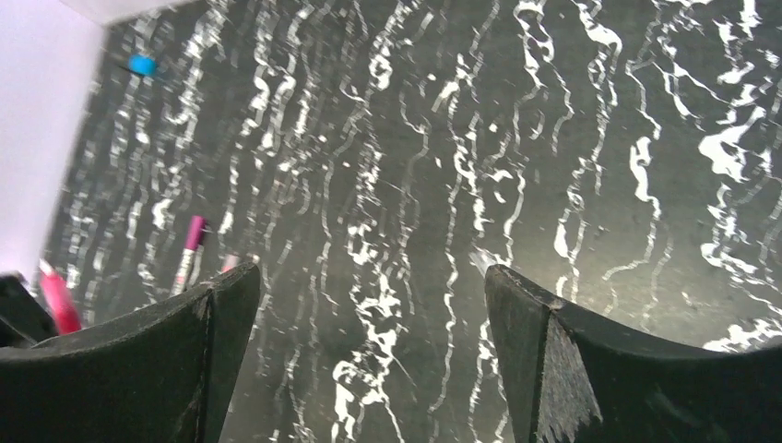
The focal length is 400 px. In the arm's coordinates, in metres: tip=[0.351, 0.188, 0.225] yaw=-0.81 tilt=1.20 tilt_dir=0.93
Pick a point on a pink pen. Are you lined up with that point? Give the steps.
Pink pen: pixel (196, 221)
Going straight down, the gripper lands at: (484, 311)
Error right in the picture ≈ -0.338 m
Error up in the picture ≈ 0.121 m
Picture right, in the arm's axes = (cos(yaw), sin(yaw)) = (cos(-0.81), sin(-0.81)) = (0.689, -0.724)
Picture up, in the arm's axes = (-sin(yaw), cos(yaw)) = (0.724, 0.689)
Move = error right × picture right + error up × picture up = -0.338 × (0.689, -0.724) + 0.121 × (0.724, 0.689) = (-0.145, 0.328) m
Target = tip + move = (0.351, 0.188) + (-0.145, 0.328) = (0.206, 0.516) m
Length of the move = √((-0.145)² + 0.328²) = 0.359 m
Lined up (within 0.02 m)? 0.359 ≥ 0.02, so no
